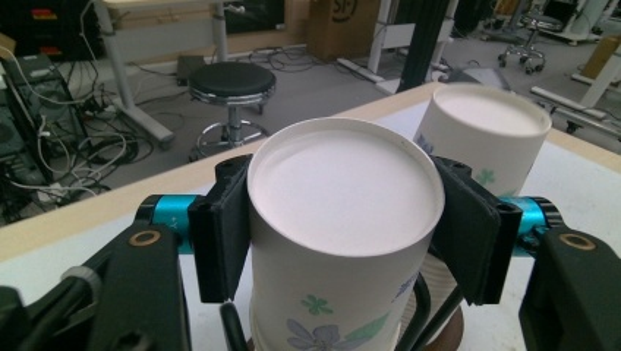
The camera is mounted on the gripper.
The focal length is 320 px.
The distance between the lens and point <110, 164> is 1.36 m.
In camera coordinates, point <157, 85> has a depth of 2.02 m.
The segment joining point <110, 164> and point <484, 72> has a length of 2.08 m.
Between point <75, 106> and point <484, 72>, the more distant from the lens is point <484, 72>.
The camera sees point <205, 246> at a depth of 0.07 m.
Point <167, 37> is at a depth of 1.61 m.
